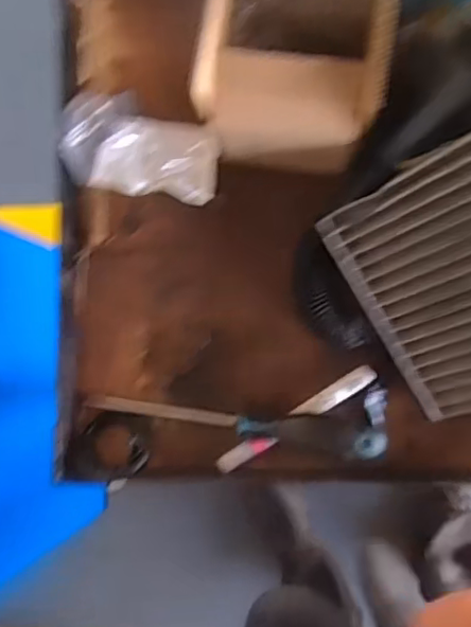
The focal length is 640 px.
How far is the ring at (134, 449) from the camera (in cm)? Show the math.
Endpoints: (79, 453), (150, 453)
True size ~ 6.0 cm
Size in pixels = 150 - 79 = 71 px
Depth = focal length * true size / size in pixels = 640 * 6.0 / 71 = 54.1 cm
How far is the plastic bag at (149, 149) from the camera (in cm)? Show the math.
Endpoints: (61, 132), (219, 156)
True size ~ 13.8 cm
Size in pixels = sqrt((219 - 61)**2 + (156 - 132)**2) = 160 px
Depth = focal length * true size / size in pixels = 640 * 13.8 / 160 = 55.2 cm
